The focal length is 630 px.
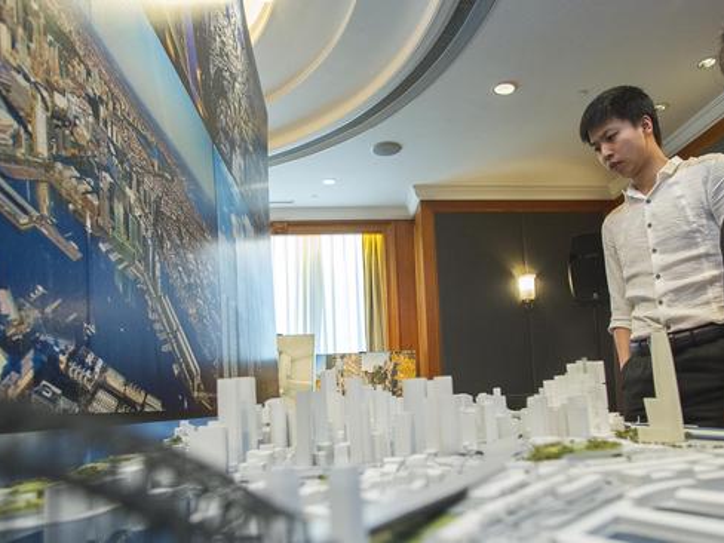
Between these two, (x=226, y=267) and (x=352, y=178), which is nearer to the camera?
(x=226, y=267)

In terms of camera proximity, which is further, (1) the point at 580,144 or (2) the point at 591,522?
(1) the point at 580,144

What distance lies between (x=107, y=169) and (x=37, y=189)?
208 millimetres

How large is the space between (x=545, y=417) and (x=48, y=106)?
0.82m

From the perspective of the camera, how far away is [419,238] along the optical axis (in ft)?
20.4

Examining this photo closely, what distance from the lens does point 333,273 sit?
667 centimetres

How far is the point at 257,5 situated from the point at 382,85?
886 mm

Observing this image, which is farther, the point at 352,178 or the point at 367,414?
the point at 352,178

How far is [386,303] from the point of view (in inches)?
259

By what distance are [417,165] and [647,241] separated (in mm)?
3871

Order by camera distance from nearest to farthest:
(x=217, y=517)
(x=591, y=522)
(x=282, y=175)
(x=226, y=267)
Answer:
(x=217, y=517), (x=591, y=522), (x=226, y=267), (x=282, y=175)

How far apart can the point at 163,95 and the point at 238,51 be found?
1.02m

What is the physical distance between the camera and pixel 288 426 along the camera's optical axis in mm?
1084

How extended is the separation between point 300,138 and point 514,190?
2.34 metres

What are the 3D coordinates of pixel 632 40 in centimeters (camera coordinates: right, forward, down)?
(157, 356, -133)

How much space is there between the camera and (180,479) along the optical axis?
0.33 metres

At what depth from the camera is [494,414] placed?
1005 mm

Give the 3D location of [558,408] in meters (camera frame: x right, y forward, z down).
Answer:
(0.32, 1.01, 0.22)

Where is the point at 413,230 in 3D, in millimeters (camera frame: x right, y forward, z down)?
(545, 6628, -430)

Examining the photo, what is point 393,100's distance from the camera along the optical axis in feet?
13.7

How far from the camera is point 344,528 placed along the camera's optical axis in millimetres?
396

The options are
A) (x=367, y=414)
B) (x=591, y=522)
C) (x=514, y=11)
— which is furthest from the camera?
(x=514, y=11)

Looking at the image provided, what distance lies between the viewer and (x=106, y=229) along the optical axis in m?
0.88
